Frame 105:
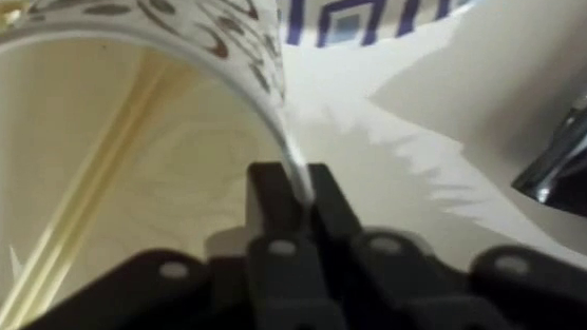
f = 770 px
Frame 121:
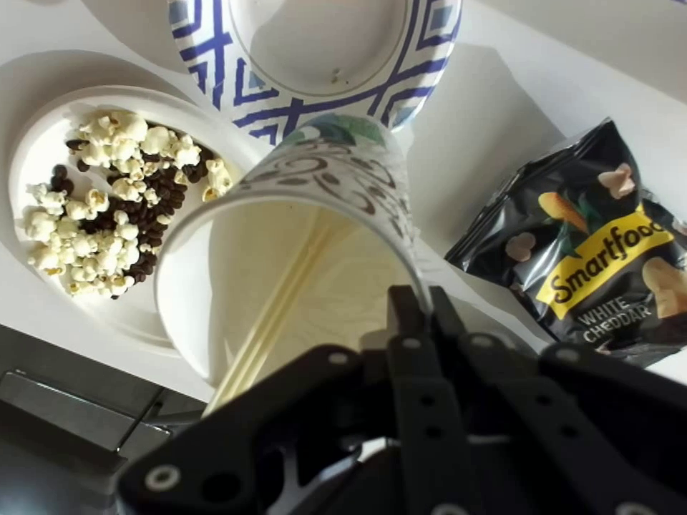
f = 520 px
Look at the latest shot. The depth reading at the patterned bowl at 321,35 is 0.30 meters.
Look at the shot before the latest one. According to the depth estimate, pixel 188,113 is 0.20 meters from the camera.
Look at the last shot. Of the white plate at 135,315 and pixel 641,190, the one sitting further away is the white plate at 135,315.
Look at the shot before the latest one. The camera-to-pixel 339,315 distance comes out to 0.11 meters.
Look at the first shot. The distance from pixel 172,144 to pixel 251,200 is 0.05 meters.
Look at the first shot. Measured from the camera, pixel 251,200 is 0.16 meters away.
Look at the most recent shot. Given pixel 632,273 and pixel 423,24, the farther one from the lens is pixel 632,273.
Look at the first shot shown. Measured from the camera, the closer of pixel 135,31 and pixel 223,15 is pixel 135,31.
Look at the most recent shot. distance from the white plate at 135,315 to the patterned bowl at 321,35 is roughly 0.28 meters
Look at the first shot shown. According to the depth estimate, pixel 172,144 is 0.20 meters from the camera.
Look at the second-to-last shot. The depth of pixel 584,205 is 0.36 meters.
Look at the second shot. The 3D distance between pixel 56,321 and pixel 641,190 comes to 0.46 meters.
